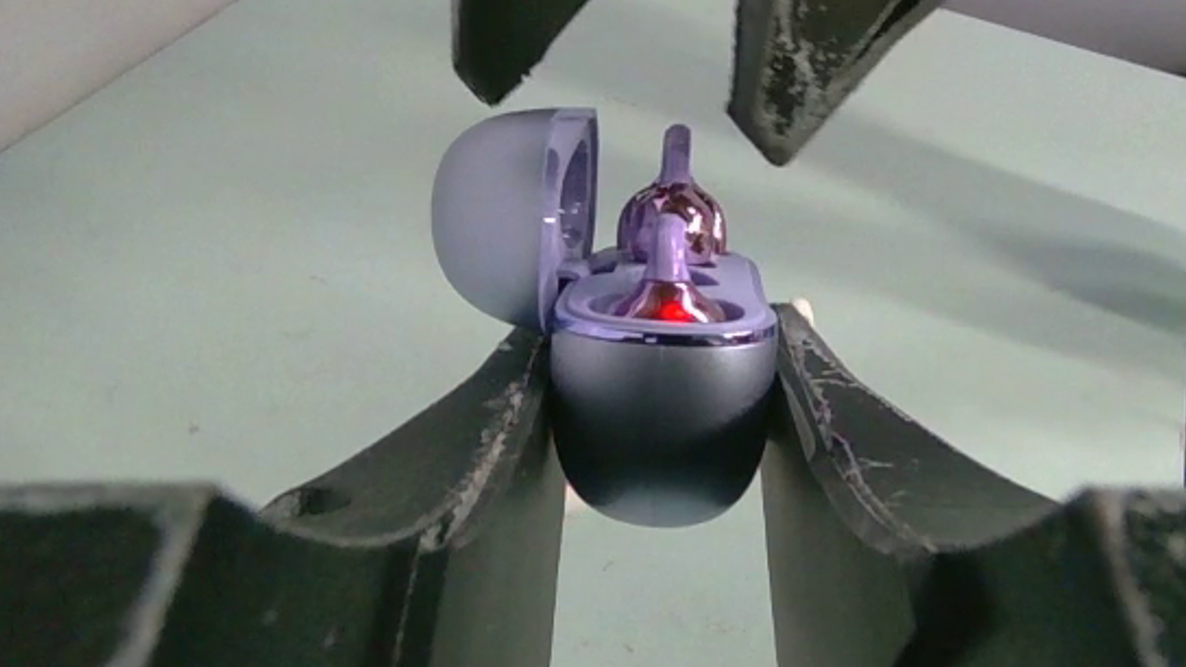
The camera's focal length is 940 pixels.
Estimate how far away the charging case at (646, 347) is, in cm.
11.4
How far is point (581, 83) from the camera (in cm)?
67.4
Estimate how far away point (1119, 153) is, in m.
0.66
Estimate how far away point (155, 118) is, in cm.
61.2
